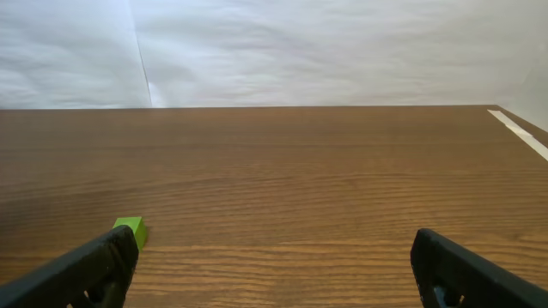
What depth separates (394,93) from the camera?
62.4 cm

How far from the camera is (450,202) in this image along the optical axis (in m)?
0.369

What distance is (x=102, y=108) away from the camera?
2.014ft

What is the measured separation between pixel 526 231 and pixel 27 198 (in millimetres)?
627

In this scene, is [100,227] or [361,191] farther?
[361,191]

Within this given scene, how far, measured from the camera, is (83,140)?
49.7 centimetres

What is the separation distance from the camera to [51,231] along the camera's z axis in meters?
0.322

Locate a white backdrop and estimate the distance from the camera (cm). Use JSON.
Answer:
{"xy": [343, 51], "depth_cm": 57.1}

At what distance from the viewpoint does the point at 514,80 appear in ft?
2.023

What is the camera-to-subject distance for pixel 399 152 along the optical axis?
473 mm

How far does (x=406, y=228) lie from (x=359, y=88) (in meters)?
0.369

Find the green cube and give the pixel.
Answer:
(131,221)

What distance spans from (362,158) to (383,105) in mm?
241

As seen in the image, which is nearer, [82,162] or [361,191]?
[361,191]

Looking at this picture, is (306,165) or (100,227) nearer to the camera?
(100,227)

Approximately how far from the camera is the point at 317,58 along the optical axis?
1.896 feet

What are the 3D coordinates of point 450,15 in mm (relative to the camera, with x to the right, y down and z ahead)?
(342, -268, 540)

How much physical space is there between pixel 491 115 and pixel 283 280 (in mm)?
602

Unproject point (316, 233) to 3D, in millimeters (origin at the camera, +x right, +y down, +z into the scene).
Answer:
(49, 93, 324)
